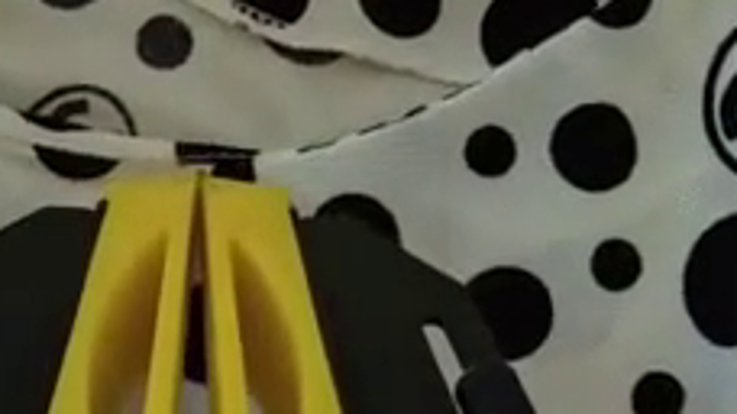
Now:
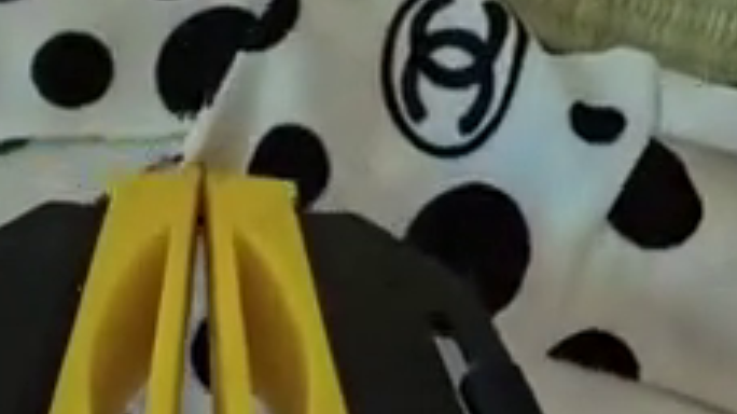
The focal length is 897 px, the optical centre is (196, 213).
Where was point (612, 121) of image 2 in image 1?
out of view
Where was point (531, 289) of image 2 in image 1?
out of view
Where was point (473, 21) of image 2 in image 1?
out of view
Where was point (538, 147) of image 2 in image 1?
out of view
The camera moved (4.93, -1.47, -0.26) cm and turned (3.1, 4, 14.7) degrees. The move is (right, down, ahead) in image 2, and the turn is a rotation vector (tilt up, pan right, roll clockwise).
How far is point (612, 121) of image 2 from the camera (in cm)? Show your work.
In image 1: out of view, so can't triangulate
Estimated depth ≈ 15.6 cm
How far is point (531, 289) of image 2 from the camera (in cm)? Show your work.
In image 1: out of view, so can't triangulate
Estimated depth ≈ 15.6 cm
